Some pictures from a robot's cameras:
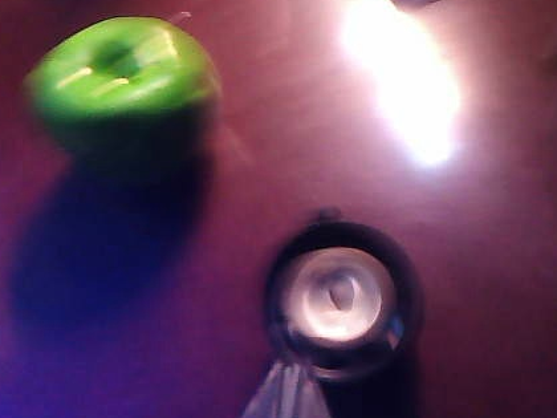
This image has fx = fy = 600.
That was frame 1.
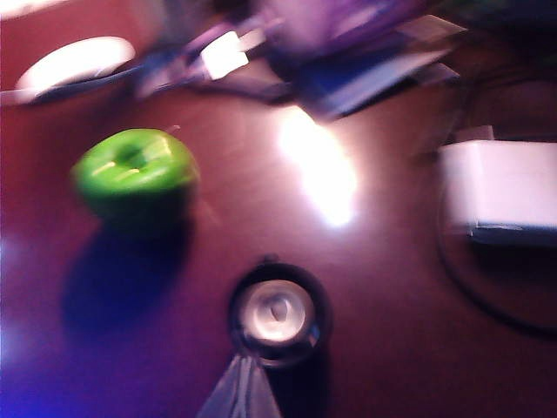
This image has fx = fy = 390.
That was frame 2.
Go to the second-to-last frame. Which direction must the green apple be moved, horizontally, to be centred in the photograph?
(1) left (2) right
2
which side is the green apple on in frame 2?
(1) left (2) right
1
